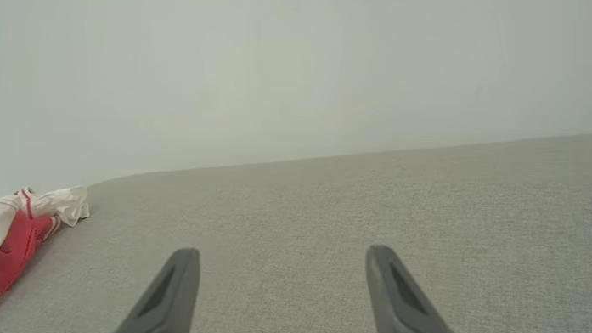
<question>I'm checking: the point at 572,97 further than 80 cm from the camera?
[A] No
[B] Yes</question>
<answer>A</answer>
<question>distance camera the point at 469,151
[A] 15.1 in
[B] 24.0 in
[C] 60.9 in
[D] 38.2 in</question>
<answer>A</answer>
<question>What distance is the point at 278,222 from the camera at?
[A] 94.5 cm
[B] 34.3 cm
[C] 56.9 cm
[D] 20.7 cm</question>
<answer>B</answer>
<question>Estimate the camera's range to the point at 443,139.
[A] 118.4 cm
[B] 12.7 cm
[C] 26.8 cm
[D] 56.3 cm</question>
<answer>D</answer>
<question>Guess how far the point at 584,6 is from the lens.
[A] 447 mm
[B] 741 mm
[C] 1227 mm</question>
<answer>A</answer>
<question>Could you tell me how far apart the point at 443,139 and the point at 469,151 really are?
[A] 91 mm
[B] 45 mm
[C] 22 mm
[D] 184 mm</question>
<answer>D</answer>
